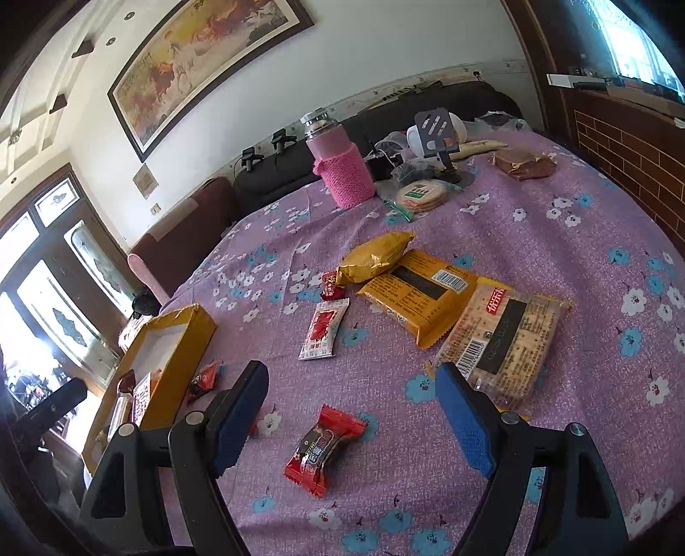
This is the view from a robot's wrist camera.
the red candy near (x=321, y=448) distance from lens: 15.1 centimeters
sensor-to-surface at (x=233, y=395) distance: 8.3 centimeters
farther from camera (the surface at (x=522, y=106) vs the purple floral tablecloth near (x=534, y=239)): The surface at (x=522, y=106)
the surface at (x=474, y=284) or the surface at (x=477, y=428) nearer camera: The surface at (x=477, y=428)
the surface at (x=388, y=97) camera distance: 125.7 centimeters
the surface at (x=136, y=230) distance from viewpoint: 230.9 centimeters
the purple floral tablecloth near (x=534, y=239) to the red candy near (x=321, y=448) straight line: 25.7 centimeters
